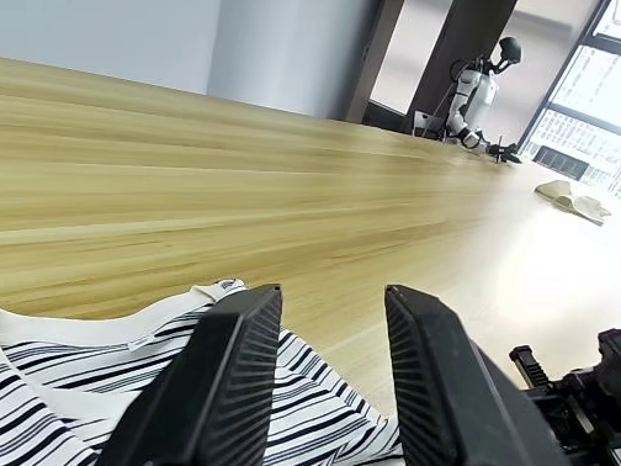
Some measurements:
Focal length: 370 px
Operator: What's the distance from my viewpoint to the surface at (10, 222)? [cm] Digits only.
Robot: 31.5
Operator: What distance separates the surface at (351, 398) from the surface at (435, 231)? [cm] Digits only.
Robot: 43.6
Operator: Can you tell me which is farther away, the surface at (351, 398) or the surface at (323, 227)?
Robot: surface at (323, 227)
